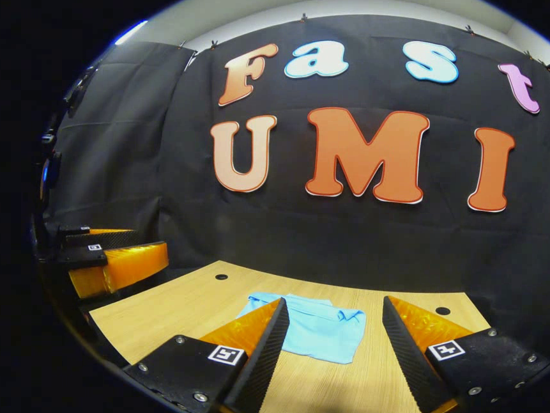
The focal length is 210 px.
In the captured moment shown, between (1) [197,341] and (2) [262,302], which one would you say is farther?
(2) [262,302]

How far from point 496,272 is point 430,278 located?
0.279 meters

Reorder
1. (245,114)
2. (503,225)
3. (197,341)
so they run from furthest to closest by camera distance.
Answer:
(245,114) → (503,225) → (197,341)

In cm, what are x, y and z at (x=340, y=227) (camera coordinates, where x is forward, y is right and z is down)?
(61.4, 20.5, 7.4)

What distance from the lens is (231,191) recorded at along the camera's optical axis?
78.6 centimetres

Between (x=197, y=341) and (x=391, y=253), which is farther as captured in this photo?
(x=391, y=253)

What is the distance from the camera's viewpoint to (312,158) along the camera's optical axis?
60.6 cm

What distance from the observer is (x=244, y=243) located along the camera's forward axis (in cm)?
81.8

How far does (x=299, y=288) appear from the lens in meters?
0.675

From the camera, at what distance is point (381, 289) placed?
59.9 cm

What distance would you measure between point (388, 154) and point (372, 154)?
4.5 centimetres

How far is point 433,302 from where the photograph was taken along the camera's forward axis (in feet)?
1.448

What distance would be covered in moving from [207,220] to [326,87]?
757 millimetres

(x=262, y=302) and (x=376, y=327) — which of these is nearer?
(x=376, y=327)

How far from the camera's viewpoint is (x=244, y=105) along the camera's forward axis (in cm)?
69.5

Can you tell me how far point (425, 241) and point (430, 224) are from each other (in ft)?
0.220

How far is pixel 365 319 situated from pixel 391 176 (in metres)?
0.470

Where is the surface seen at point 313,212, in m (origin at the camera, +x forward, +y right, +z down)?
(0.645, 0.122, 0.022)

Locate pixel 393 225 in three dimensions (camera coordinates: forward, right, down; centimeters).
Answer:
(53.2, 34.8, 6.4)

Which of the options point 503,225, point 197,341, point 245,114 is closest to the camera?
point 197,341

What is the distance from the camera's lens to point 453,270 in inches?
17.93

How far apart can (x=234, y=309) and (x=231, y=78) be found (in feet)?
3.180

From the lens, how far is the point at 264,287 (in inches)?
27.12
